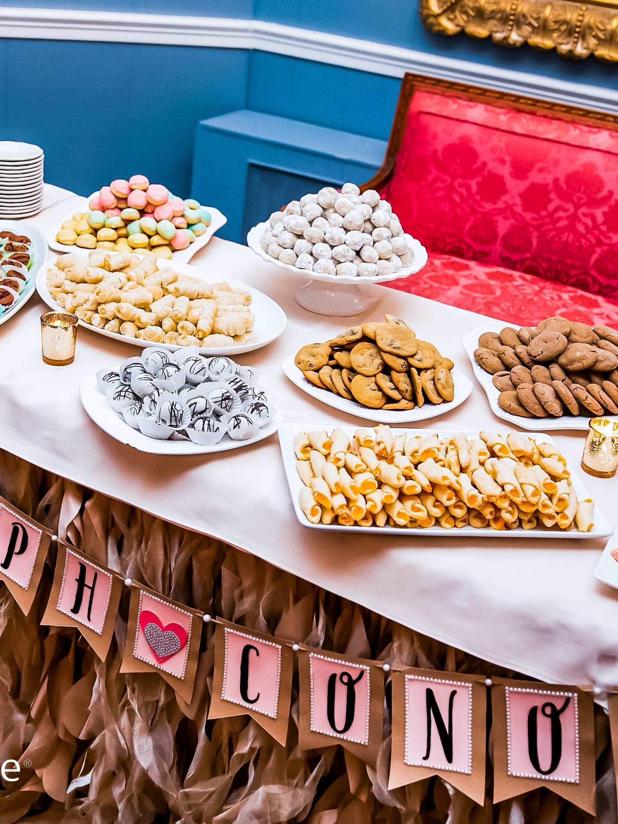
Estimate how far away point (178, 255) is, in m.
1.81
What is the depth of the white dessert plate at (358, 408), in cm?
132.8
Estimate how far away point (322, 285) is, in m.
1.66
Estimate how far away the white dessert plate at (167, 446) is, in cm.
120.6
